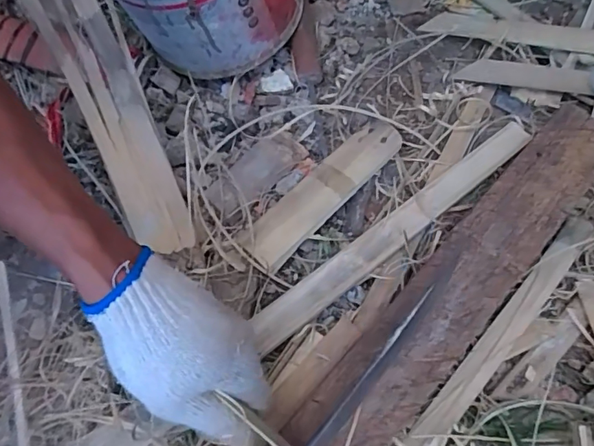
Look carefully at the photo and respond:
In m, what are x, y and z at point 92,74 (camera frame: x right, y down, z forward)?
(-0.166, -0.122, 0.401)

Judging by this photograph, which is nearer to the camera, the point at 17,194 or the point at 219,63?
the point at 17,194

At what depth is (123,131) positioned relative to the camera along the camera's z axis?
41.3 cm

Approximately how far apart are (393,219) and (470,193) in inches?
3.28

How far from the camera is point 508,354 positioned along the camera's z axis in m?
0.394

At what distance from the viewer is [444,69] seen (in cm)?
52.4

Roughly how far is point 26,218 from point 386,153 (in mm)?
299

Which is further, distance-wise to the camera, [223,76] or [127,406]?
[223,76]

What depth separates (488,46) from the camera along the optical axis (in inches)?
19.80

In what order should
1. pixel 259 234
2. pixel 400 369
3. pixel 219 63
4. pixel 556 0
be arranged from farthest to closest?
1. pixel 556 0
2. pixel 219 63
3. pixel 259 234
4. pixel 400 369

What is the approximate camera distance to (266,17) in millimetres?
465

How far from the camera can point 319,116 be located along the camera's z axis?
50.8cm

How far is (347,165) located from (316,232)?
7.0cm

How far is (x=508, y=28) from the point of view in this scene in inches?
20.12

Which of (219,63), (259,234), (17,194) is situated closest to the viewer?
(17,194)

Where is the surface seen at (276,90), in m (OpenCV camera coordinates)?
(-0.022, -0.142, 0.520)

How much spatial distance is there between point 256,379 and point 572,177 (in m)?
0.311

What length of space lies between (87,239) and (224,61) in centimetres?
26.0

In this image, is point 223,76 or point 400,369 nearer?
point 400,369

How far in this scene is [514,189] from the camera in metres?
0.410

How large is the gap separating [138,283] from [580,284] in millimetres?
351

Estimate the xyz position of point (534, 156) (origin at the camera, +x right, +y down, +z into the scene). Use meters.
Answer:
(0.210, -0.058, 0.421)

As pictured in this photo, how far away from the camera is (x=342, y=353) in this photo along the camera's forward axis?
39.0 cm
